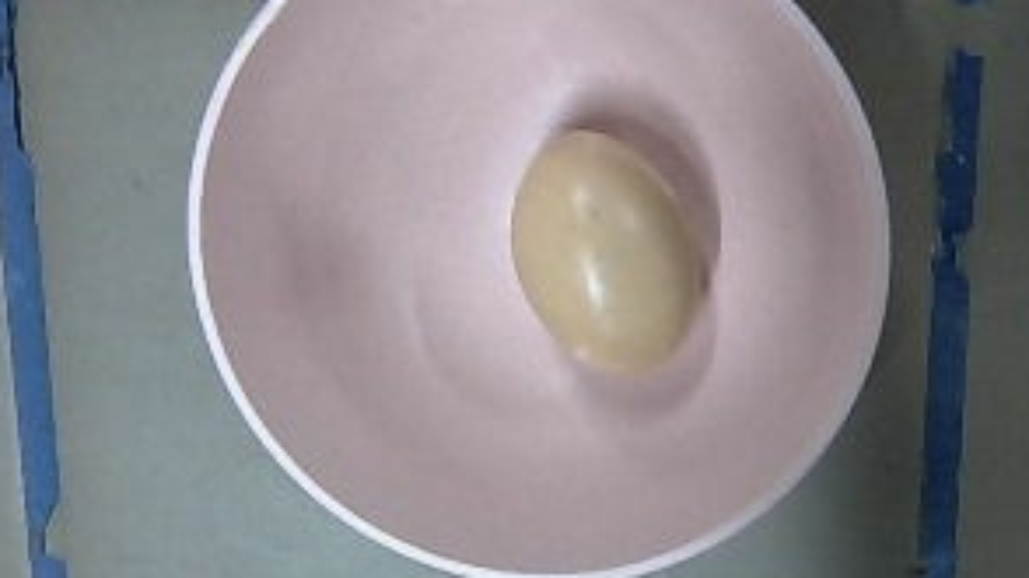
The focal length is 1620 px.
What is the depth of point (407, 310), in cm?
35.1
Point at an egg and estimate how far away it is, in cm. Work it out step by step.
Position in the image: (607, 260)
Opposite edges: (530, 170), (682, 339)
Apparent size = sqrt((682 - 530)**2 + (339 - 170)**2) = 227 px
Real size ~ 4.9 cm
Distance from the camera = focal length * real size / apparent size = 1620 * 4.9 / 227 = 35.0 cm
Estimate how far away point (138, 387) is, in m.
0.359
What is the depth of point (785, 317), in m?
0.346
